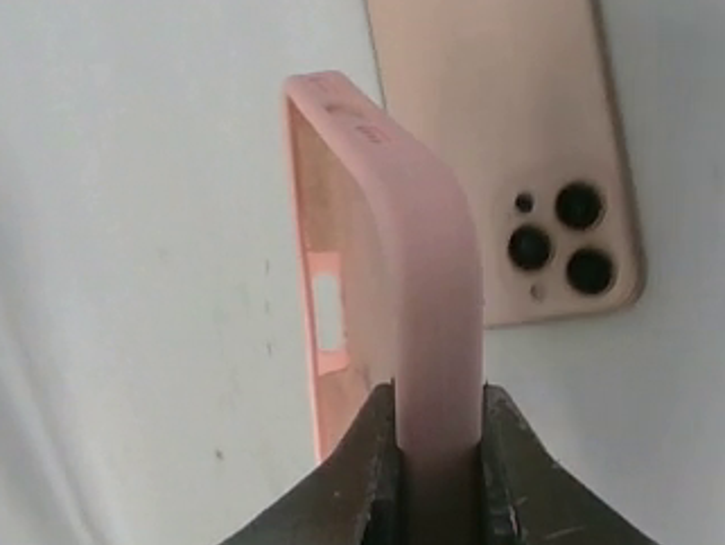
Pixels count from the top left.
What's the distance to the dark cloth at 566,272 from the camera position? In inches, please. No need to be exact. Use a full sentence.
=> I can't see the dark cloth here.
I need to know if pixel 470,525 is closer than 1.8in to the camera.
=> No
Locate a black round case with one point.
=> I'd need a view that shows the black round case, and this one doesn't.
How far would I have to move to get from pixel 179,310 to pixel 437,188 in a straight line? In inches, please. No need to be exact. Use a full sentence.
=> The actual distance between pixel 179,310 and pixel 437,188 is close to 11in.
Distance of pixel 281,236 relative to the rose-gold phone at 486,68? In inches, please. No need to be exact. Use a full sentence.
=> The distance separating the rose-gold phone at 486,68 and pixel 281,236 is roughly 4in.
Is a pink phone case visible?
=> Yes
